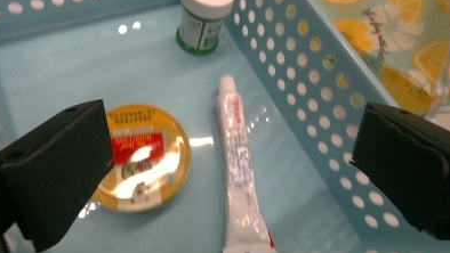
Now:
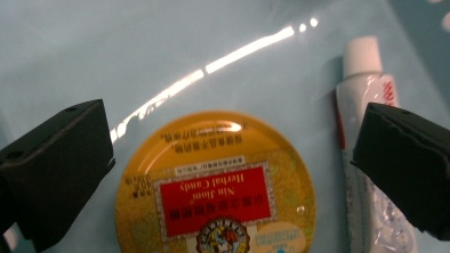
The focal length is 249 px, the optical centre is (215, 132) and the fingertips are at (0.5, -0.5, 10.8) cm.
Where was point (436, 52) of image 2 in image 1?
[271, 87]
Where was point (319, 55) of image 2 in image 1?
[209, 86]
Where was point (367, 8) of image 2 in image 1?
[237, 66]
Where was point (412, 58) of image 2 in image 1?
[263, 91]
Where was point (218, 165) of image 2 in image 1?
[137, 130]
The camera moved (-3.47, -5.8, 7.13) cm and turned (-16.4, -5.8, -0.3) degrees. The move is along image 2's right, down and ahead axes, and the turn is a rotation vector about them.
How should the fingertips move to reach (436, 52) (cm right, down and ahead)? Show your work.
In image 1: (271, 87)
Lens distortion: small
With the camera's turn undone = (271, 87) rotated by (16.4, 5.8, 0.3) degrees = (306, 5)
Shift in x = 306 - 436 = -130 px
Pixels from centre = 306 - 215 = 91 px
Depth = (focal length * move right - pixels from centre * move ahead) / shift = (249 * (-3.47) - 91 * 7.13) / (-130) = (-864.03 - 648.83) / (-130) = -1512.86 / (-130) = 11.6 cm
Right of the camera = (x - centre x) * depth / focal length = (436 - 215) * 11.6 / 249 = 10.3 cm
Down from the camera = (y - centre y) * depth / focal length = (52 - 132) * 11.6 / 249 = -3.7 cm
Offset = (right, down, depth) - fingertips = (10.3, -3.7, 11.6) - (0.5, -0.5, 10.8) = (9.8, -3.2, 0.8) cm
Between the fingers? no
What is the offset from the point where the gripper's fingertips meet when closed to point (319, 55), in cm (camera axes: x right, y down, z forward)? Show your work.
In image 1: (209, 86)
Lens distortion: small
With the camera's turn undone = (209, 86) rotated by (16.4, 5.8, 0.3) degrees = (236, 6)
Shift in x = 236 - 319 = -83 px
Pixels from centre = 236 - 215 = 21 px
Depth = (focal length * move right - pixels from centre * move ahead) / shift = (249 * (-3.47) - 21 * 7.13) / (-83) = (-864.03 - 149.73) / (-83) = -1013.76 / (-83) = 12.2 cm
Right of the camera = (x - centre x) * depth / focal length = (319 - 215) * 12.2 / 249 = 5.1 cm
Down from the camera = (y - centre y) * depth / focal length = (55 - 132) * 12.2 / 249 = -3.8 cm
Offset = (right, down, depth) - fingertips = (5.1, -3.8, 12.2) - (0.5, -0.5, 10.8) = (4.6, -3.3, 1.4) cm
Between the fingers? no
